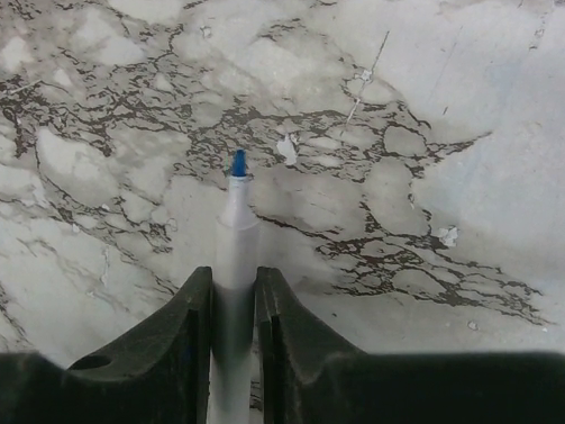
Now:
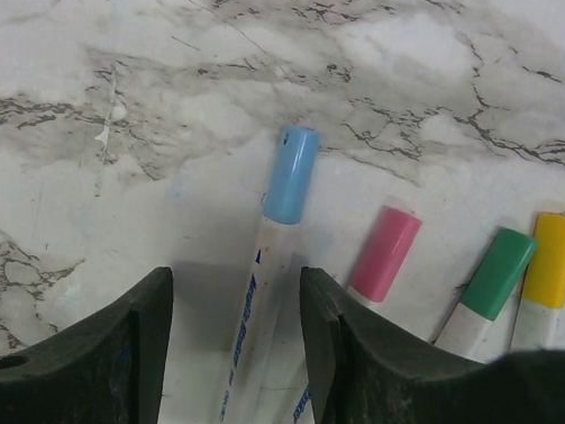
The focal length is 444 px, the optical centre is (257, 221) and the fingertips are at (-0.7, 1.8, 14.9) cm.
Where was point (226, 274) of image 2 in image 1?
out of view
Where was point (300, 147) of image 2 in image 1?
out of view
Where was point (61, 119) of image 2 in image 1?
out of view
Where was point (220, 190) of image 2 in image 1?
out of view
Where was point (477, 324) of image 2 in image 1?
out of view
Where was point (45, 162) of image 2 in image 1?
[472, 0]
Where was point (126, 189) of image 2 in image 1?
out of view
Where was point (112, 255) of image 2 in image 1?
[532, 129]
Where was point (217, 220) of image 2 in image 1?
out of view
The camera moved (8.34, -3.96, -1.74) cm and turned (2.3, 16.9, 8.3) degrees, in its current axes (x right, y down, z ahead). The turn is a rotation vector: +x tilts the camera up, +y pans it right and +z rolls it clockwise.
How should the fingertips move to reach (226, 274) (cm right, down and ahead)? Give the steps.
Match in image 1: out of view, so can't triangulate
Depth ≈ 15.6 cm
Right of the camera = (x - centre x) * depth / focal length = (226 - 257) * 15.6 / 444 = -1.1 cm
Down from the camera = (y - centre y) * depth / focal length = (274 - 221) * 15.6 / 444 = 1.9 cm
From the fingertips = (right, down, depth) - fingertips = (-1.1, 1.9, 15.6) - (-0.7, 1.8, 14.9) = (-0.4, 0.1, 0.7) cm
Between the fingers? yes
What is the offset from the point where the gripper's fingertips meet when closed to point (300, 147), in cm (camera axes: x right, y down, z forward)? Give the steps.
Match in image 1: out of view, so can't triangulate
Depth ≈ 13.9 cm
Right of the camera = (x - centre x) * depth / focal length = (300 - 257) * 13.9 / 444 = 1.3 cm
Down from the camera = (y - centre y) * depth / focal length = (147 - 221) * 13.9 / 444 = -2.3 cm
From the fingertips = (right, down, depth) - fingertips = (1.3, -2.3, 13.9) - (-0.7, 1.8, 14.9) = (2.0, -4.1, -1.0) cm
Between the fingers? no
